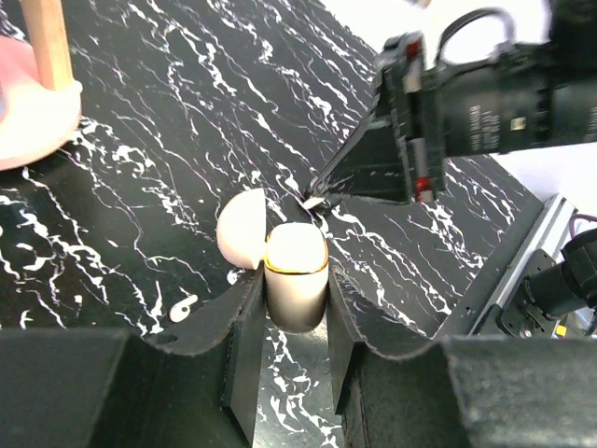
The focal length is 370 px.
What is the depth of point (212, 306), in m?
0.096
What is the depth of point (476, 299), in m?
0.495
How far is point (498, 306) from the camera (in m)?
0.487
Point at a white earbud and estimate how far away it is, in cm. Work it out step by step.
Position in the image: (181, 308)
Edges: (172, 319), (195, 296)
Size in pixels = √((195 − 172)² + (319 − 296)²) = 33 px
Real size ≈ 2.9 cm
Distance from the camera = focal length × real size ÷ size in pixels = 370 × 2.9 ÷ 33 = 32.5 cm
